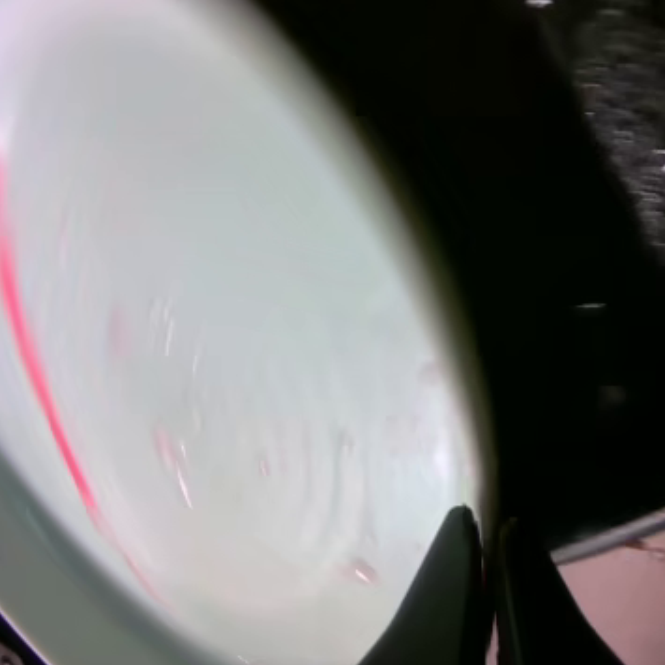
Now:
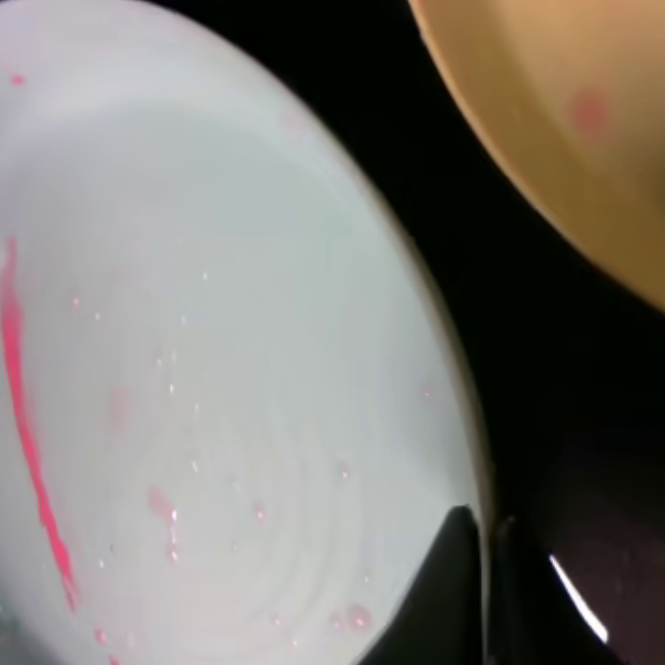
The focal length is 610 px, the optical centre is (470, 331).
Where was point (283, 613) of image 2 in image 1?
[17, 132]
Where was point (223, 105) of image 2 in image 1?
out of view
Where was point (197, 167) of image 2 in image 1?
out of view
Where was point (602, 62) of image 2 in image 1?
out of view
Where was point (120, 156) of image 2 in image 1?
out of view
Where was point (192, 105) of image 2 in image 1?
out of view
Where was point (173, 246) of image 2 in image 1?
out of view
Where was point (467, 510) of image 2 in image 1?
on the gripper
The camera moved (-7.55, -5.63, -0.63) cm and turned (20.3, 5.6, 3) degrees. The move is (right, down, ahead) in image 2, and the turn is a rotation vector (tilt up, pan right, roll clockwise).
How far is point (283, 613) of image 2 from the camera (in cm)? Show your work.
In image 1: (17, 132)
Lens distortion: too large to triangulate
Depth by eye ≈ 14.0 cm
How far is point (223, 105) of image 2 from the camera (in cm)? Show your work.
In image 1: out of view, so can't triangulate
Depth by eye ≈ 12.4 cm
